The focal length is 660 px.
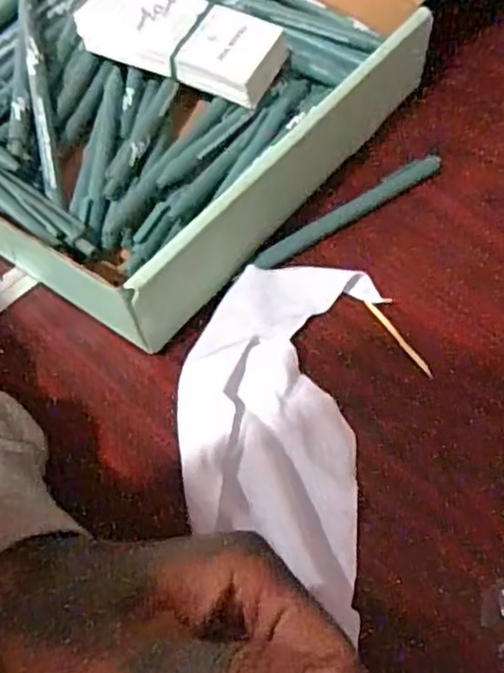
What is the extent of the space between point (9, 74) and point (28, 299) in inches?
6.22

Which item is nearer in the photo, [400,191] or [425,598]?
[425,598]

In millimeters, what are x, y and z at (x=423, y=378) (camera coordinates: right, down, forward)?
(86, 21, 320)

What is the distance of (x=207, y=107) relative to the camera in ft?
1.30

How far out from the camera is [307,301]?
344 mm

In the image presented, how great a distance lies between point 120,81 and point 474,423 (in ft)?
0.95

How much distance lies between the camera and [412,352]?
0.33 meters

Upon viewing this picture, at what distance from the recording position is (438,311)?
1.112 ft

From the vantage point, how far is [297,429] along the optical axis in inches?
12.08

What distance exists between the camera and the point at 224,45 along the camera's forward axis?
397 mm

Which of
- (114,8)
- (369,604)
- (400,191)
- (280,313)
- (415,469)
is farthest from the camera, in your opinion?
(114,8)

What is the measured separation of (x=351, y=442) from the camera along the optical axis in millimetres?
305

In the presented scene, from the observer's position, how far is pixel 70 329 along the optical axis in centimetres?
35.0

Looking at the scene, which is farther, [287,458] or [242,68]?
[242,68]

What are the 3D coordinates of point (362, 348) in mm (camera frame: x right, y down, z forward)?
(56, 6, 329)

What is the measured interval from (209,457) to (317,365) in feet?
0.23

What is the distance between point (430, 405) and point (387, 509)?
0.190 ft

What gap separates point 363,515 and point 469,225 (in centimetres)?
17.5

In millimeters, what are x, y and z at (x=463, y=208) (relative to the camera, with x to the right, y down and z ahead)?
(119, -71, 363)

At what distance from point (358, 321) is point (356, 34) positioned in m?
0.19

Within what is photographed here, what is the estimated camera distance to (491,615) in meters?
0.26

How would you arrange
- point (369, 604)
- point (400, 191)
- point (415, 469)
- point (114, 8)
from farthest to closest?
point (114, 8) → point (400, 191) → point (415, 469) → point (369, 604)

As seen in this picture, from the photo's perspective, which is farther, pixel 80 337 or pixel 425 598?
pixel 80 337
